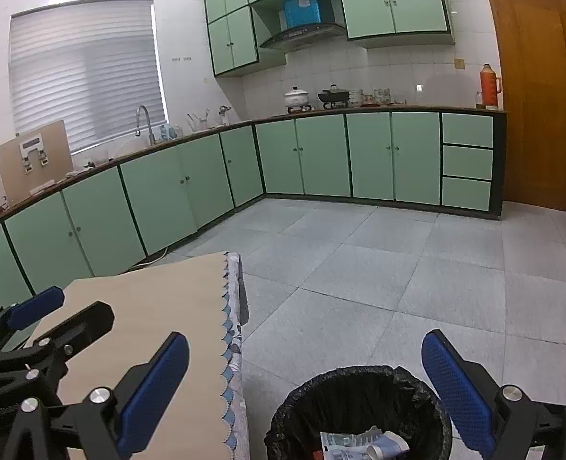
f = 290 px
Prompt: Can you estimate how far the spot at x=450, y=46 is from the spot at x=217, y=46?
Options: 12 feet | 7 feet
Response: 7 feet

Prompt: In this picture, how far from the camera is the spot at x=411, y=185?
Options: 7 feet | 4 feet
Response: 7 feet

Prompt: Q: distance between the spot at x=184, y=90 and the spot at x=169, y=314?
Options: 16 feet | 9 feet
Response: 9 feet

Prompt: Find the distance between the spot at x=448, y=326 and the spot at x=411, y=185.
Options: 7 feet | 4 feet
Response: 4 feet

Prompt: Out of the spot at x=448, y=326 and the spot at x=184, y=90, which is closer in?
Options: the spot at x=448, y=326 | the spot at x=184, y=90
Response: the spot at x=448, y=326

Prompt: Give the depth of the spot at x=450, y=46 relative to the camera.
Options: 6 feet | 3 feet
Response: 6 feet

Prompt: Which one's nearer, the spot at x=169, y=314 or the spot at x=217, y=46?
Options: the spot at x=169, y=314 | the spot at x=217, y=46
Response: the spot at x=169, y=314

